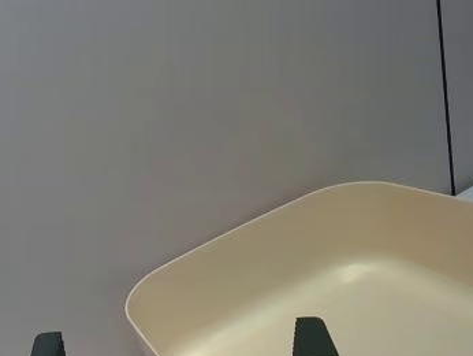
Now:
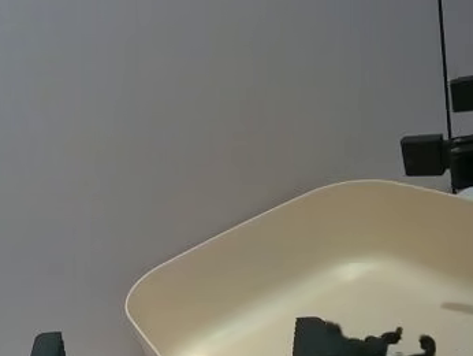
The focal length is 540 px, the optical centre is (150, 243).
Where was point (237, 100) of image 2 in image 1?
[236, 102]
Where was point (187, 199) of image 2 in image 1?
[187, 200]
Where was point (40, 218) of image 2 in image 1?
[40, 220]
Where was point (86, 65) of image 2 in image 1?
[87, 67]
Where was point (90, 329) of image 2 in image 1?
[91, 330]
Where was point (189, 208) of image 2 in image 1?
[189, 210]
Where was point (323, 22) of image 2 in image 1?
[322, 25]
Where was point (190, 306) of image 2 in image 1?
[190, 307]
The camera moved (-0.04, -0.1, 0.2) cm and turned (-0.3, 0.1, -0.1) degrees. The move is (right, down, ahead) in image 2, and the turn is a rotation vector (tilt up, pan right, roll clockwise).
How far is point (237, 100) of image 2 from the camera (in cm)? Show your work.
Match in image 1: (236, 102)
Lens distortion: small
Without the rotation = (236, 102) rotated by (0.3, -0.1, 0.1) degrees = (235, 99)
Shift in x = 235 - 237 = -2 px, too small to triangulate
Estimated depth: about 40.6 cm
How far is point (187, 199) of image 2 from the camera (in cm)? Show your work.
Match in image 1: (187, 200)
Lens distortion: small
Without the rotation = (187, 200) rotated by (0.3, -0.1, 0.1) degrees = (186, 197)
Shift in y = 197 - 199 = -2 px, too small to triangulate
Estimated depth: about 41.3 cm
